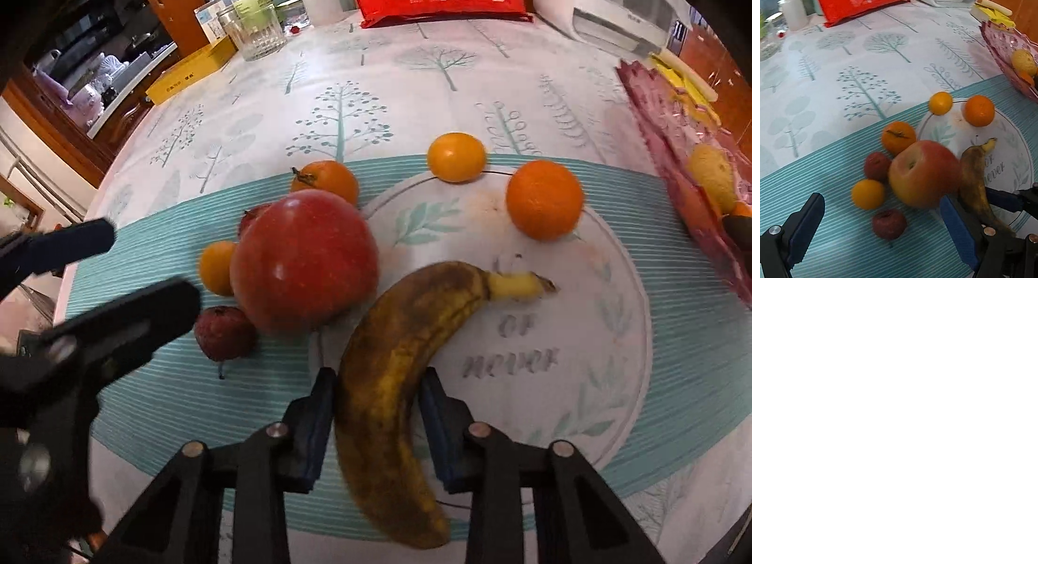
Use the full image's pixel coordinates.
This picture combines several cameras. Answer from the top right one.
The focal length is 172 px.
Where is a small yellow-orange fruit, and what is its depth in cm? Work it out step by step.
Position in the image: (867, 194)
Opposite edges: (851, 196), (885, 192)
Apparent size = sqrt((885 - 851)^2 + (196 - 192)^2) = 34 px
Real size ≈ 3.4 cm
Depth = focal length * real size / apparent size = 172 * 3.4 / 34 = 17.2 cm
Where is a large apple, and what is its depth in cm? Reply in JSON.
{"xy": [923, 173], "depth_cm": 13.7}
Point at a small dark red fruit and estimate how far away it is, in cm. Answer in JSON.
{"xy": [889, 223], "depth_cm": 15.1}
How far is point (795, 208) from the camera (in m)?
0.183
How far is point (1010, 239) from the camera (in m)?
0.060
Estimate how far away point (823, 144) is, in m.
0.215
